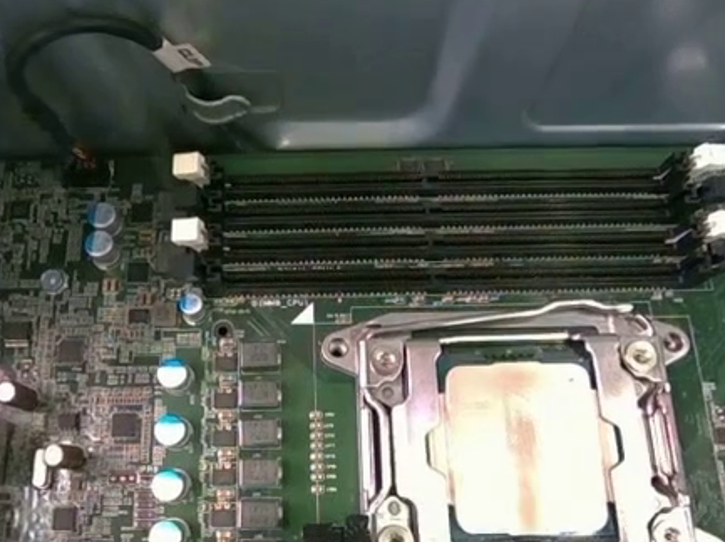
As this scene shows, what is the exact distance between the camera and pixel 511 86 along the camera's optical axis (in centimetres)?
18.6

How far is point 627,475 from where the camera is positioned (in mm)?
174

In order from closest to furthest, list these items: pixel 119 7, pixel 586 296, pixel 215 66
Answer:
pixel 119 7 → pixel 215 66 → pixel 586 296

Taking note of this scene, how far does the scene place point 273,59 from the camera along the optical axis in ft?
0.563

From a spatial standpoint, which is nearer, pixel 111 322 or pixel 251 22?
pixel 251 22

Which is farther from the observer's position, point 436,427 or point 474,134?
point 474,134

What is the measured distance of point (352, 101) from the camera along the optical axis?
192 mm

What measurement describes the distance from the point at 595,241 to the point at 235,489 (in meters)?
0.124

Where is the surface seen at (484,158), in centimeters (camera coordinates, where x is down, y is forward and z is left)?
(-3.4, 20.7, -3.7)

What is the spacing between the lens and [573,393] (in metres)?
0.179

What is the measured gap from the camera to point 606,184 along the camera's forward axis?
0.676ft

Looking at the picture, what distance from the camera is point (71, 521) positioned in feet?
0.537

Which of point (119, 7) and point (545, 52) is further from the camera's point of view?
point (545, 52)

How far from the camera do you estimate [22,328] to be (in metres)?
0.179

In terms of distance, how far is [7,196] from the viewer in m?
0.193

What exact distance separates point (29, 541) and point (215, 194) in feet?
0.342

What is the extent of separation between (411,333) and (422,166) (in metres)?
0.053

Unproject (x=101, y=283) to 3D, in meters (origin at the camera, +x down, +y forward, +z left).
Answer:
(0.004, 0.186, 0.075)

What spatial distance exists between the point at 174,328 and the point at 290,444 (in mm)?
46

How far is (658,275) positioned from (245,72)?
0.425ft

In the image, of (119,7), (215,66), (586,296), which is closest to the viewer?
(119,7)

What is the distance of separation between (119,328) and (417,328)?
0.084 m

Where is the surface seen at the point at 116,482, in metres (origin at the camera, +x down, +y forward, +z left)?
(0.056, 0.168, 0.065)
